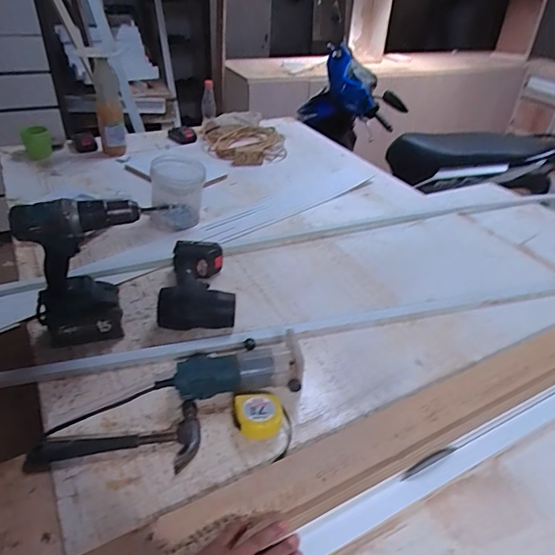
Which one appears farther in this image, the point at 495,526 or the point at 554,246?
the point at 554,246

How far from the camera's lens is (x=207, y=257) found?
3.545ft

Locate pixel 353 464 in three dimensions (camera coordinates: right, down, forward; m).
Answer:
(0.114, 0.282, 0.678)

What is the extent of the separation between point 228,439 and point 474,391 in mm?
448

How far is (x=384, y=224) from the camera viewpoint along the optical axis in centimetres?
141.5

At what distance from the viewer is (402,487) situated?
0.660 m

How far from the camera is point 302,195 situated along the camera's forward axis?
157.3 centimetres

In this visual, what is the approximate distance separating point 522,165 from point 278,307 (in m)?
1.897

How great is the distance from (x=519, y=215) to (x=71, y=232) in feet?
4.976

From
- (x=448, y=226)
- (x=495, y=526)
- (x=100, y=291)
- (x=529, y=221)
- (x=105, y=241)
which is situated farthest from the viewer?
(x=529, y=221)

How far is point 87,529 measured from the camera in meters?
0.612

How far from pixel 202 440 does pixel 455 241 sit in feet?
3.083

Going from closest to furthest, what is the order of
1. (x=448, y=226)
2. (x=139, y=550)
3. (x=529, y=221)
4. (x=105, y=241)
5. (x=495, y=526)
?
(x=139, y=550), (x=495, y=526), (x=105, y=241), (x=448, y=226), (x=529, y=221)

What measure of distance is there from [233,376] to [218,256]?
0.409 metres

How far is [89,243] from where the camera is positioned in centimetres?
122.7

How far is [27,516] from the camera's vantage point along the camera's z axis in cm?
62.0

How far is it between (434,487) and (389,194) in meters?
1.136

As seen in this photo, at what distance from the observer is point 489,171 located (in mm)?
2365

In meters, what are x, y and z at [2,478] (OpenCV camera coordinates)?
(-0.413, 0.302, 0.673)

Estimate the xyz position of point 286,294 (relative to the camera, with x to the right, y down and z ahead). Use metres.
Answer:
(0.021, 0.041, 1.060)

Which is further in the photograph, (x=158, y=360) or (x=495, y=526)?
(x=158, y=360)

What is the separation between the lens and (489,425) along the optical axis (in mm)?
756

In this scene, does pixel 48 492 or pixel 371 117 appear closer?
pixel 48 492
